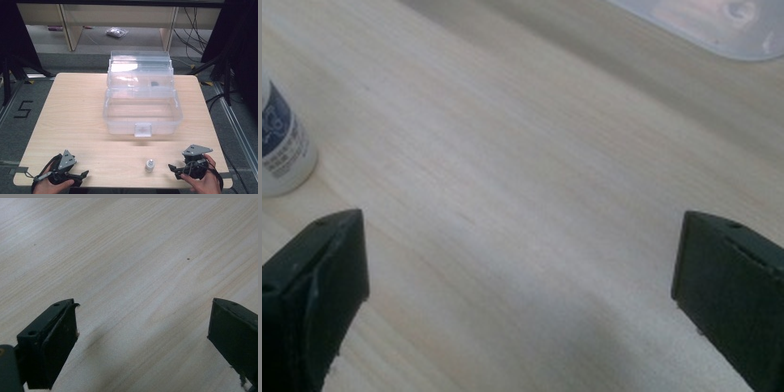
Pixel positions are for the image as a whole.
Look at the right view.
what's the real distance point (545, 304) to point (517, 67) About 9.8 centimeters
What's the camera depth reading for point (391, 49)? About 17.3 centimeters
What is the distance between point (494, 351) and point (422, 281), measured point to point? About 3.2 centimeters
